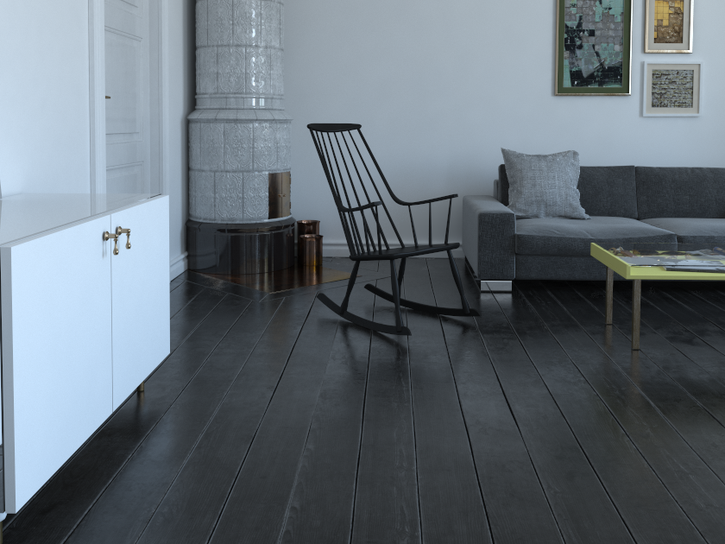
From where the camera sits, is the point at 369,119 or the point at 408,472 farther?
the point at 369,119

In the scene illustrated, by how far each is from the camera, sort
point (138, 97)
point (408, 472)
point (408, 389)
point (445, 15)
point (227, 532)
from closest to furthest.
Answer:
1. point (227, 532)
2. point (408, 472)
3. point (408, 389)
4. point (138, 97)
5. point (445, 15)

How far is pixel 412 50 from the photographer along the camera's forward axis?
17.8ft

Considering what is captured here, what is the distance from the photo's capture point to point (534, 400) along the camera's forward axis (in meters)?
2.87

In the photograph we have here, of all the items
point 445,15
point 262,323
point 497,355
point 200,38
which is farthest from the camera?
point 445,15

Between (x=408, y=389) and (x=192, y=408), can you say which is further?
(x=408, y=389)

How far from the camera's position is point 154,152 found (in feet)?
15.0

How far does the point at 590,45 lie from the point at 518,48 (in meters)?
0.53

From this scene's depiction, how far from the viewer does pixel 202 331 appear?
377cm

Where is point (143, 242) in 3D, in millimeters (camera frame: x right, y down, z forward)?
(-750, -105, 2646)

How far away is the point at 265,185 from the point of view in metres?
5.06

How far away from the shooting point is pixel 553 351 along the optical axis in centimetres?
344

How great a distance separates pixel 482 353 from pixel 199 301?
173 centimetres

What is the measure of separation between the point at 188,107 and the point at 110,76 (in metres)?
1.31

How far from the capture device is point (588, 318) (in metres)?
4.00

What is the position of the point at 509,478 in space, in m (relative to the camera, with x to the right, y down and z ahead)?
(0.42, 0.58, 2.27)

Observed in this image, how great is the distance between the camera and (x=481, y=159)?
5.56m

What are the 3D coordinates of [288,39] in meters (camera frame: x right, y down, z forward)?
(-0.55, -1.71, 5.45)

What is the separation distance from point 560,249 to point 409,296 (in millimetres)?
935

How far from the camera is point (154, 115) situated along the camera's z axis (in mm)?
4534

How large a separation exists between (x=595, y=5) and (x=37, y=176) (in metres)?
4.07

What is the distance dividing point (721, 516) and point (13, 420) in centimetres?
176

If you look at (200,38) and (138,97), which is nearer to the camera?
(138,97)
